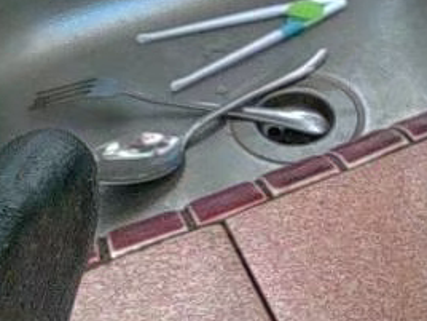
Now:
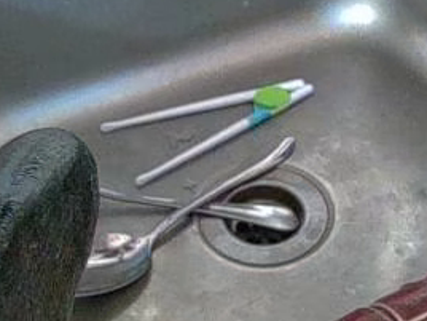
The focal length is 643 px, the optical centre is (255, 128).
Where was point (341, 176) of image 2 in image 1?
[372, 83]
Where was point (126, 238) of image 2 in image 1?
[160, 137]
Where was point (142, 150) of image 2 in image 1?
[177, 59]
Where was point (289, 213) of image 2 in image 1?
[319, 118]
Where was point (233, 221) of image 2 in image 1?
[265, 124]
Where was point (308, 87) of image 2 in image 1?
[341, 0]
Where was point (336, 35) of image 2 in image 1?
out of view
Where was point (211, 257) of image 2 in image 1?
[243, 155]
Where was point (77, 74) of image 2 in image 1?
out of view
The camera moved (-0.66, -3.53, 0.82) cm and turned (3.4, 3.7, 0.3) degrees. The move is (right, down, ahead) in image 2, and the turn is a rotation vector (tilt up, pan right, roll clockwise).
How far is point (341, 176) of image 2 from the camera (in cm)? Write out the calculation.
In image 1: (372, 83)
Lens distortion: small
With the camera's turn undone = (372, 83) rotated by (-3.4, -3.7, -0.3) degrees = (329, 121)
Parallax in y = 121 - 176 = -55 px
Pixels from centre = 121 - 128 = -7 px
Depth = (focal length * move down - pixels from centre * move ahead) / parallax = (643 * (-3.53) - (-7) * 0.82) / (-55) = (-2269.79 - (-5.74)) / (-55) = -2264.05 / (-55) = 41.2 cm
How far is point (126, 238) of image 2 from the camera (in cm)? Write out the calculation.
In image 1: (160, 137)
Lens distortion: small
With the camera's turn undone = (160, 137) rotated by (-3.4, -3.7, -0.3) degrees = (117, 176)
Parallax in y = 176 - 238 = -62 px
Pixels from centre = 176 - 128 = 48 px
Depth = (focal length * move down - pixels from centre * move ahead) / parallax = (643 * (-3.53) - 48 * 0.82) / (-62) = (-2269.79 - 39.36) / (-62) = -2309.15 / (-62) = 37.2 cm
